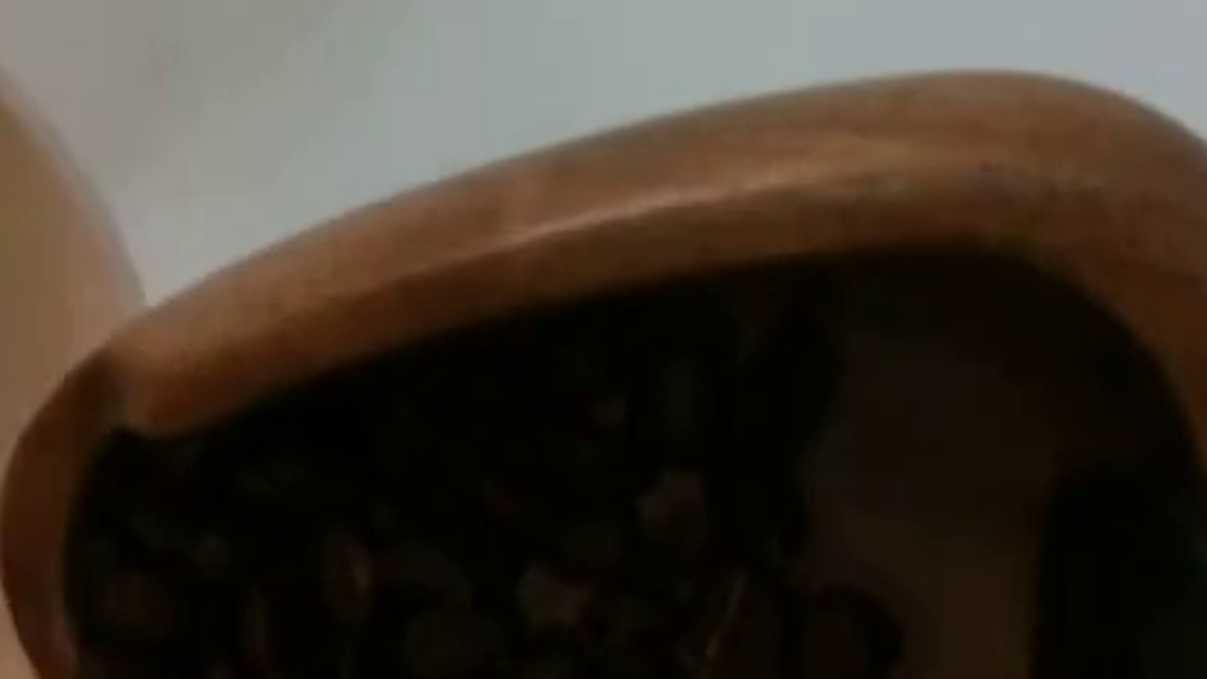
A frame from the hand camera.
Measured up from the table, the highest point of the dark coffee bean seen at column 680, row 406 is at 10.4 inches.
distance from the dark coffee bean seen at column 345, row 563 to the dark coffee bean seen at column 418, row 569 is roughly 0.2 inches
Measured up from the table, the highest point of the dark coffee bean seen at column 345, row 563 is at 9.6 inches.
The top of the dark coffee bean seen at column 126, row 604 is 9.4 inches above the table.
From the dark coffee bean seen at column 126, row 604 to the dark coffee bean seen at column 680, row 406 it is 1.8 inches.
